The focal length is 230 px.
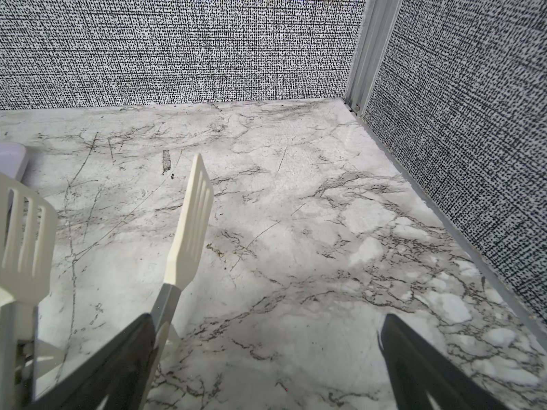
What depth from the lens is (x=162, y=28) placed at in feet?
1.123

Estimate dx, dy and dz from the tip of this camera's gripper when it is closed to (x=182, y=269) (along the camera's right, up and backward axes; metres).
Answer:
(-0.054, 0.010, -0.046)

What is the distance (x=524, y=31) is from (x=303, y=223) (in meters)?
0.268

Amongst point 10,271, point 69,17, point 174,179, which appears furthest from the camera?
point 69,17

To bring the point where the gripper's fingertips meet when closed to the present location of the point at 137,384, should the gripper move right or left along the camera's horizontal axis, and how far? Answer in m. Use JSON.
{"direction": "left", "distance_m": 0.044}

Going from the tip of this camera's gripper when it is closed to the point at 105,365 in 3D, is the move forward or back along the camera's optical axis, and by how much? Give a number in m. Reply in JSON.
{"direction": "back", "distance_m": 0.028}

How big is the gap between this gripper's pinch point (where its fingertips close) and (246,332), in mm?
79

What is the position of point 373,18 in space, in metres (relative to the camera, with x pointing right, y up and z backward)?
(0.166, 0.292, -0.375)

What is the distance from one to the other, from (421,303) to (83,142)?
0.410m

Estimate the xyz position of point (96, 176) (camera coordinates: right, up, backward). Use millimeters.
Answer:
(-200, 30, -254)

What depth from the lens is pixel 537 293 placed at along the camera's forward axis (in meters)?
0.231

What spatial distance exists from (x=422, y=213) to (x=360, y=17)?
336 millimetres

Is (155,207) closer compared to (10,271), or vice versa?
(10,271)

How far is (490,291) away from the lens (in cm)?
19.6

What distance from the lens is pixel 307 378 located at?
150 millimetres

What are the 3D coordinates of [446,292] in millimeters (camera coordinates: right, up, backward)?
(142, -67, -193)

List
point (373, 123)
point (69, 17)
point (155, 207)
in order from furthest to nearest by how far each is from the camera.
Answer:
point (373, 123) > point (69, 17) > point (155, 207)

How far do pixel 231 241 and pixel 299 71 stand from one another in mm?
348

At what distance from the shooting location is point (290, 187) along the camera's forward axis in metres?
0.262

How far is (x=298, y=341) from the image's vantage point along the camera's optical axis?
16.3 cm

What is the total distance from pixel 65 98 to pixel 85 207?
275mm

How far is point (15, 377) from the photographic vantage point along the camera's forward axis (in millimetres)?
122

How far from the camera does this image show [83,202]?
23.0 centimetres

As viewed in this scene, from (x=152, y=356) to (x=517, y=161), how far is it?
0.339m

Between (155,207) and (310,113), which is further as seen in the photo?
(310,113)

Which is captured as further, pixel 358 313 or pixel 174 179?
pixel 174 179

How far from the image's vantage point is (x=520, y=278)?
0.244 m
